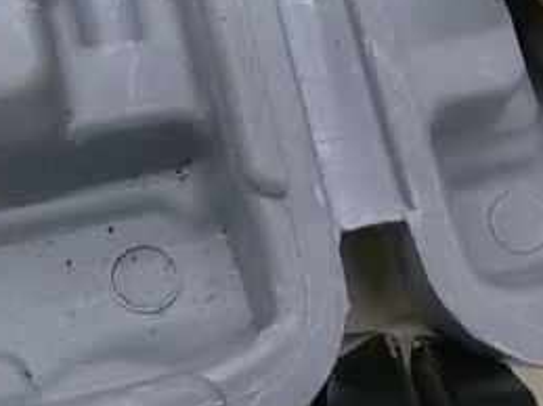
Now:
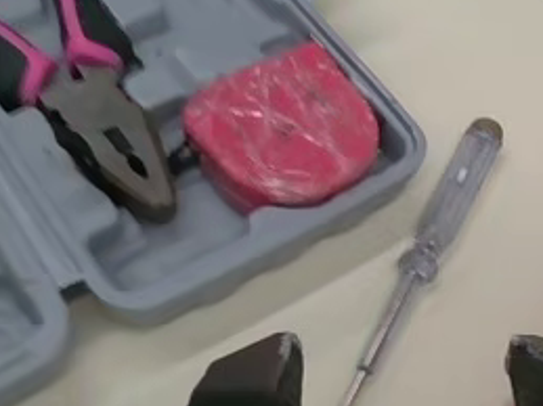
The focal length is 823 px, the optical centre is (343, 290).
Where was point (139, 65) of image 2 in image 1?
out of view
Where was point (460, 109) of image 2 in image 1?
out of view
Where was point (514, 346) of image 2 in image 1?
on the gripper
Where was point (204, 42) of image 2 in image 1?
out of view
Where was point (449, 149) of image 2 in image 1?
out of view
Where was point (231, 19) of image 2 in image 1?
out of view
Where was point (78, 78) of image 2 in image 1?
out of view
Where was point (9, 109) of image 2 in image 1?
out of view
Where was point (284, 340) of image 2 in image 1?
on the gripper
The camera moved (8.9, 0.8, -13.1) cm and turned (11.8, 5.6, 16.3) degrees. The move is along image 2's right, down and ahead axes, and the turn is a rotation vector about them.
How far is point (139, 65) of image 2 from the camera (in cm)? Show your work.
In image 1: out of view, so can't triangulate
Depth by eye: about 26.4 cm
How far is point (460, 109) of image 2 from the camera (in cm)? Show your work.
In image 1: out of view, so can't triangulate
Depth by eye: about 30.2 cm
